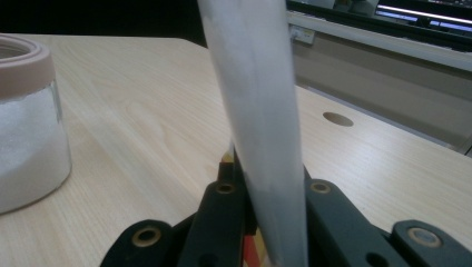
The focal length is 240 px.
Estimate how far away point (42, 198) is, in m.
0.165
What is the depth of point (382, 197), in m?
0.235
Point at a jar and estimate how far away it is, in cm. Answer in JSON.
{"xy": [35, 154], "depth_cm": 14.6}
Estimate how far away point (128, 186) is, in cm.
18.9
